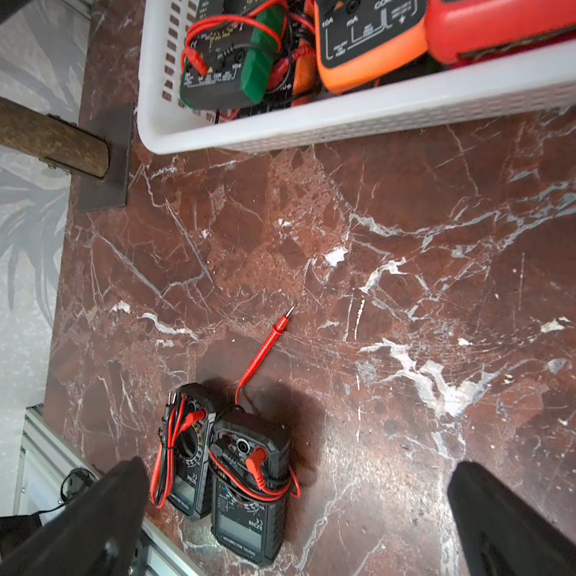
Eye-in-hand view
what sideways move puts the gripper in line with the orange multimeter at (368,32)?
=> 41 mm right to line up with the orange multimeter at (368,32).
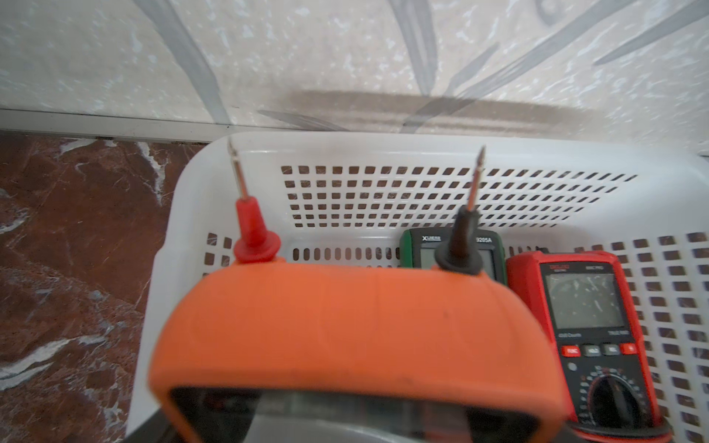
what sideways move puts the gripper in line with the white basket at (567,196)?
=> 169 mm right to line up with the white basket at (567,196).
